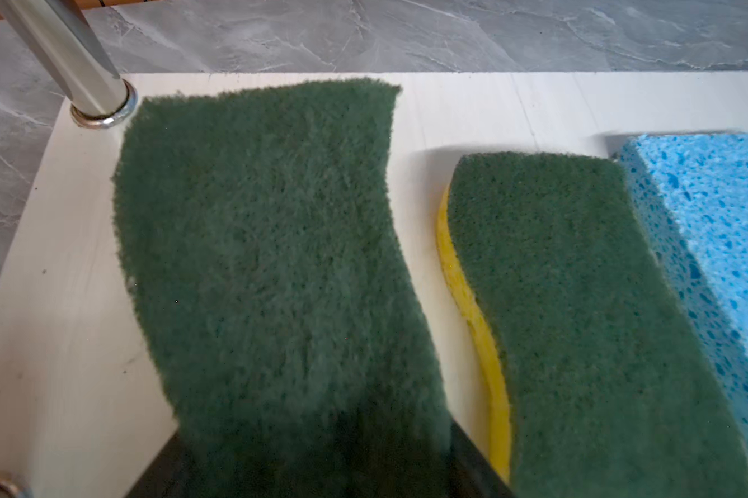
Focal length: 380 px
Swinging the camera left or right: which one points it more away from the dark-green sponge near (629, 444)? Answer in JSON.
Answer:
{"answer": "left"}
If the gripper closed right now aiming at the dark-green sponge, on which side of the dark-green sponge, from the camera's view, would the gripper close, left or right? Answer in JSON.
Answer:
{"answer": "left"}
